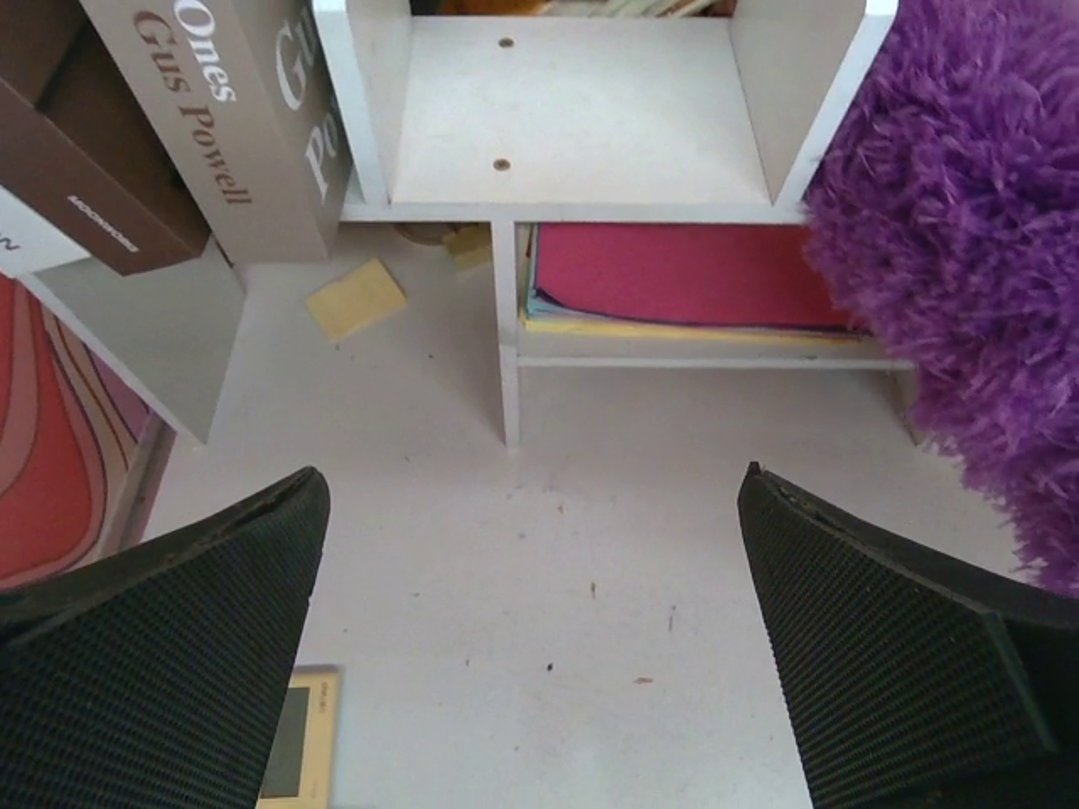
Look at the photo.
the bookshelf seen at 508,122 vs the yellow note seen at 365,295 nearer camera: The bookshelf
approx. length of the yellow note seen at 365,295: 75 mm
